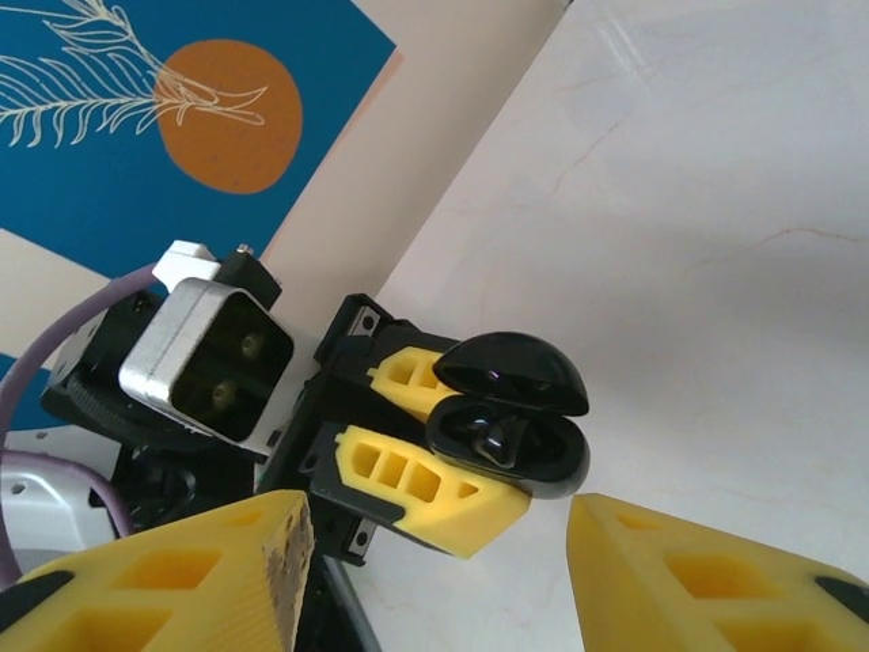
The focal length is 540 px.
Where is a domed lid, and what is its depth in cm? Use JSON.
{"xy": [508, 367], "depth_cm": 14.9}
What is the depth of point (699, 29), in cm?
47.1
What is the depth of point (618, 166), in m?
0.465
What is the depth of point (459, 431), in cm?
16.2
